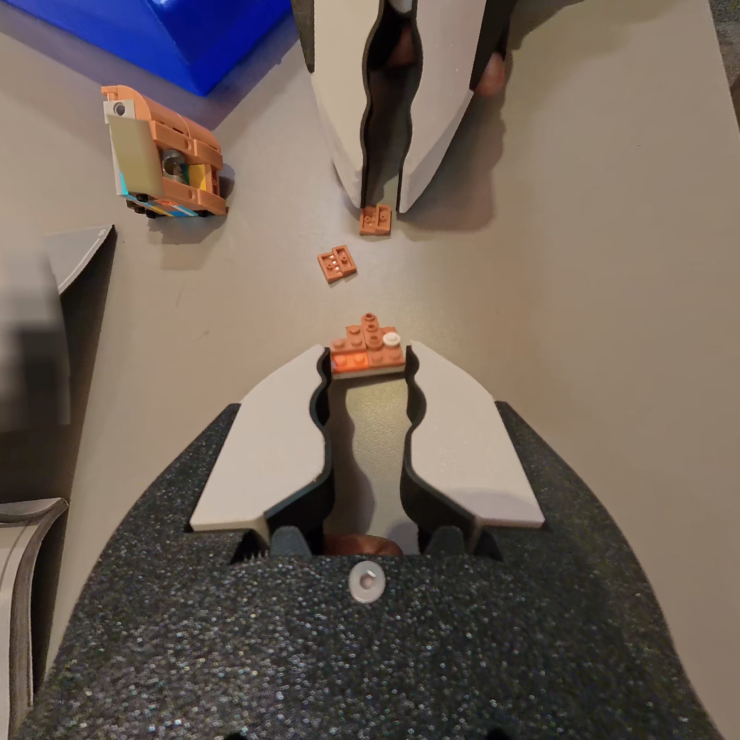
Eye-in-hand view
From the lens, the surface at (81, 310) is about 17.6 centimeters away.
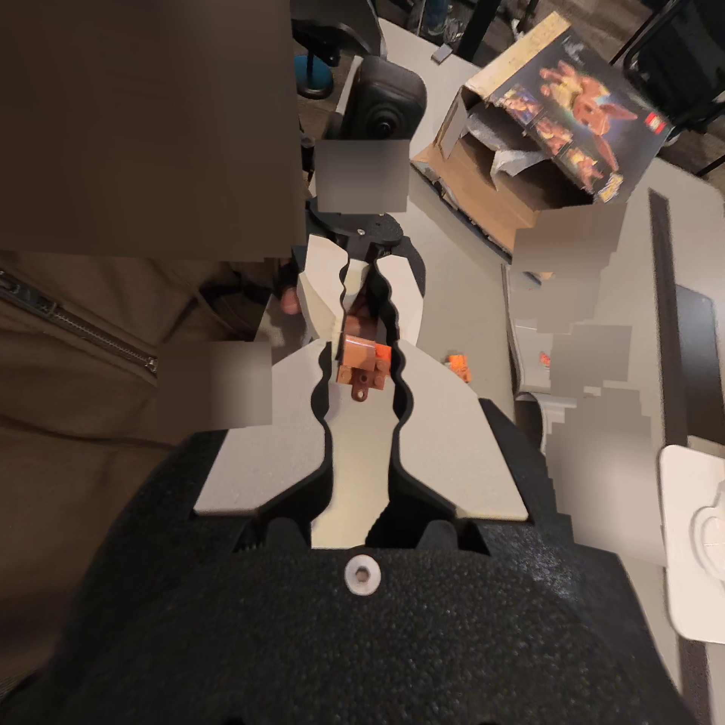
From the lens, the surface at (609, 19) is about 234.9 centimeters away.
